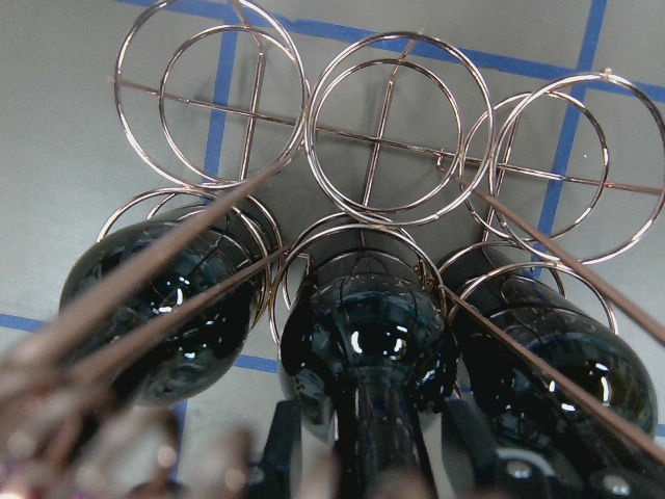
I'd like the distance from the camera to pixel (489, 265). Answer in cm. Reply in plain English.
Along the camera's viewing axis, pixel (489, 265) is 28.7cm out.

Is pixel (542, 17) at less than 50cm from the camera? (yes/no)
yes

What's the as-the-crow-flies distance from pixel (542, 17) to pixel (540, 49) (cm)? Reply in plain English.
The segment joining pixel (542, 17) and pixel (540, 49) has a length of 2.0cm.

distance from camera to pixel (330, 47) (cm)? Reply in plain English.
Pixel (330, 47) has a depth from the camera of 31.7cm.

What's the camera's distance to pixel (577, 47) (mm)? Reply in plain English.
Relative to the camera, pixel (577, 47) sits at a depth of 318mm.

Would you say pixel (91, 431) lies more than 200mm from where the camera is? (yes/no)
no

